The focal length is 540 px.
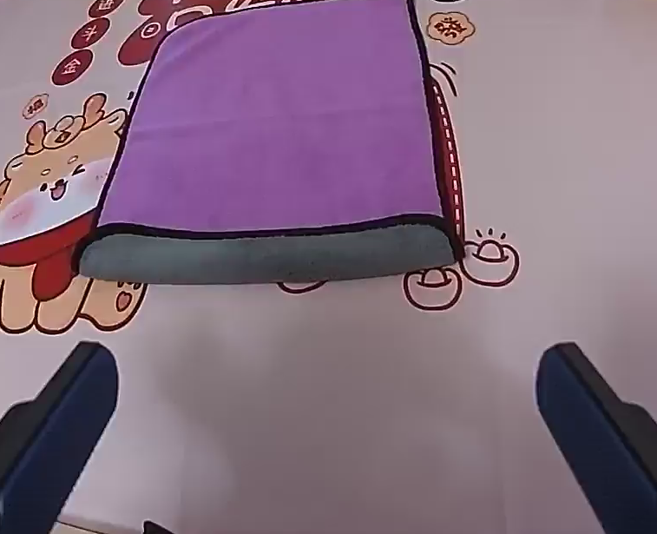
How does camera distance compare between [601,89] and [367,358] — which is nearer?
[367,358]

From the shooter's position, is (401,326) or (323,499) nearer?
(323,499)

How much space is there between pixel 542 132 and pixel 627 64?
143 millimetres

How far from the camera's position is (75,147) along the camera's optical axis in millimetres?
485

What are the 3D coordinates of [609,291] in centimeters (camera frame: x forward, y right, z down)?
(33.9, 19.9, 2.2)

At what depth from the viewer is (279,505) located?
12.13 inches

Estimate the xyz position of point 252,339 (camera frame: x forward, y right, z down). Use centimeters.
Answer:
(36.5, -5.2, 5.1)

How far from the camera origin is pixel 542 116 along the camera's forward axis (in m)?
0.420

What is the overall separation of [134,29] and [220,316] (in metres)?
0.414

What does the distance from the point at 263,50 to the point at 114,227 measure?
241mm

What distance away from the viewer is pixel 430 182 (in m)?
0.401

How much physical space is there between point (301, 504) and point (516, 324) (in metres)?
0.182

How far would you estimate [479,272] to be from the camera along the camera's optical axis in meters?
0.364

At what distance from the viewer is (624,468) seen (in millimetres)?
78

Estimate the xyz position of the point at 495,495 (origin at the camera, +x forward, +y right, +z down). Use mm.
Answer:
(292, 100, 142)

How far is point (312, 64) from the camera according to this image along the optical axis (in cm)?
48.5

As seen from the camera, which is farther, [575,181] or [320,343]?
[575,181]

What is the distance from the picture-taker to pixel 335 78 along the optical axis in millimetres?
472

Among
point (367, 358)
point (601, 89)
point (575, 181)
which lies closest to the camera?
point (367, 358)

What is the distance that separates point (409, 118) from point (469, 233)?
12.2cm

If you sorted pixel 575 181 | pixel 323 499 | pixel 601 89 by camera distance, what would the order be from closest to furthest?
pixel 323 499 → pixel 575 181 → pixel 601 89

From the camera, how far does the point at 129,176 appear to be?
0.448 meters
